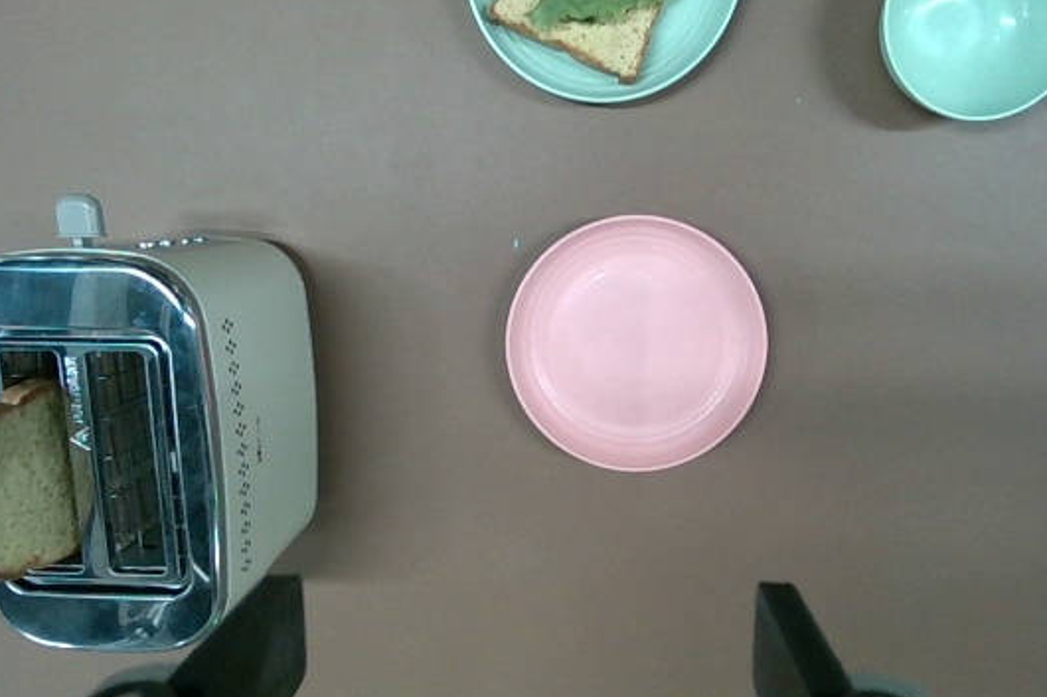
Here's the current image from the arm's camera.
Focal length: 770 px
The real-world width of the pink plate is close to eight inches.
